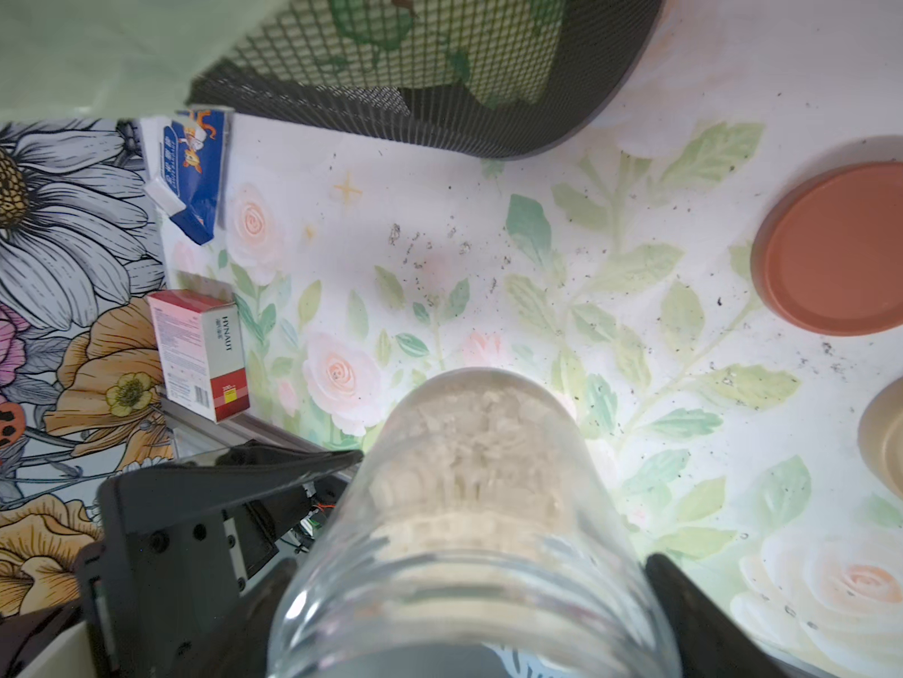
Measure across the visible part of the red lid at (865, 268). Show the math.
Physical size: about 8.3 cm
Opposite edges: (853, 165), (874, 332)
Size in the image = sqrt((874 - 853)^2 + (332 - 165)^2) = 168 px
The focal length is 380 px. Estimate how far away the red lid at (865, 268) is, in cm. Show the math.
Depth = focal length * physical size / size in the image = 380 * 8.3 / 168 = 18.8 cm
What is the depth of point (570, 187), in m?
0.264
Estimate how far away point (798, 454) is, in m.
0.250
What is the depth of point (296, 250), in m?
0.390
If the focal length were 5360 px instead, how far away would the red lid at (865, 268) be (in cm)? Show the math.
Depth = focal length * physical size / size in the image = 5360 * 8.3 / 168 = 264.8 cm
